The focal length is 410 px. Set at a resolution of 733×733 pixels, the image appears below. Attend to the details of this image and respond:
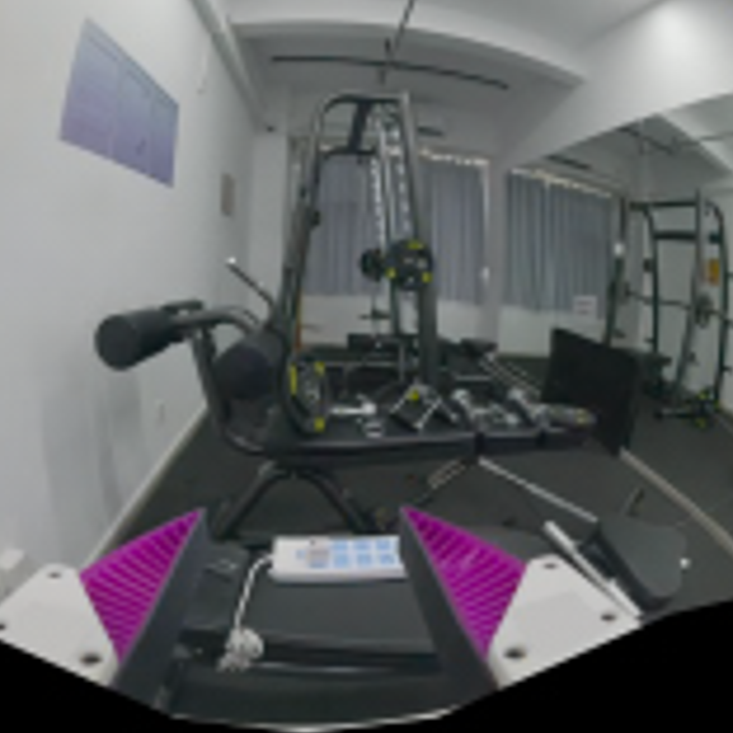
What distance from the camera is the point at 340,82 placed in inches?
141.87

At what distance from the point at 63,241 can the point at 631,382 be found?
307.3cm

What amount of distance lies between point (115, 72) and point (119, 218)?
58.2cm

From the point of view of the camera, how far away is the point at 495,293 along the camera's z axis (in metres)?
4.957

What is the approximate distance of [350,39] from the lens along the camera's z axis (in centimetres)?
267.5

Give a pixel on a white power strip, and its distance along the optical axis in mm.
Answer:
[335, 561], 731 mm

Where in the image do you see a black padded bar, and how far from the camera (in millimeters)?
(157, 326), 1016 millimeters

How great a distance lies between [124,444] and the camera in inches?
56.98

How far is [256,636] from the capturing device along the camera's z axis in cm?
53.0

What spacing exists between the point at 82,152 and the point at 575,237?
5700mm

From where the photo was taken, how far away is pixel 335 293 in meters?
4.872

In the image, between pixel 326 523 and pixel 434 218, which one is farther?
pixel 434 218

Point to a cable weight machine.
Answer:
[406,265]

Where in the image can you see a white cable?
(246,646)

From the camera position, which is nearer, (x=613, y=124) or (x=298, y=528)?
(x=298, y=528)

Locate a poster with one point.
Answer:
(119,105)

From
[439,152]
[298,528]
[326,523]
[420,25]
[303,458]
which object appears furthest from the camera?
[439,152]

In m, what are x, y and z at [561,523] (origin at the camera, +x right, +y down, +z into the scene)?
(0.980, 0.757, 1.739)

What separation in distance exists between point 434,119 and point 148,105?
382.2 cm

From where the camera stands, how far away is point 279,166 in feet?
12.769

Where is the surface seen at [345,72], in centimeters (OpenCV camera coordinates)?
(-9.6, -295.2, 337.0)

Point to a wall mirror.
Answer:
(697, 260)

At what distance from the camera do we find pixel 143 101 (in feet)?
4.002
